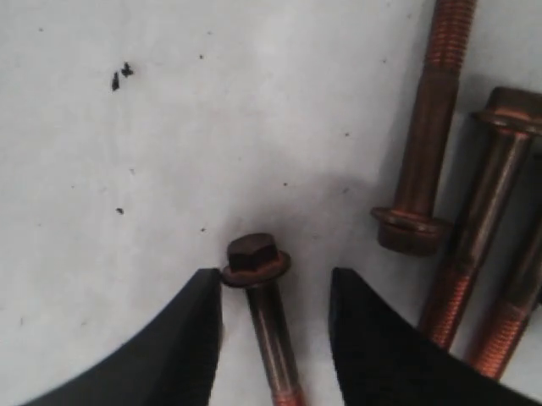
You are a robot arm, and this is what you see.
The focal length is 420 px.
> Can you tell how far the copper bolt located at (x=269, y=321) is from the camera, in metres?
Roughly 0.122 m.
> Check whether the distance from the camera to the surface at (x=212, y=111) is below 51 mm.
No.
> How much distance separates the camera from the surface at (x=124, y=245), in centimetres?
Roughly 13.7 cm.
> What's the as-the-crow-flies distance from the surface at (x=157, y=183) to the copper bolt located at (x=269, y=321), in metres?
Roughly 0.055 m.
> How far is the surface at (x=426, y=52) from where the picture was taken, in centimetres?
Roughly 10.9 cm.
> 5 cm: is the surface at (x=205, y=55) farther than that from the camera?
Yes.
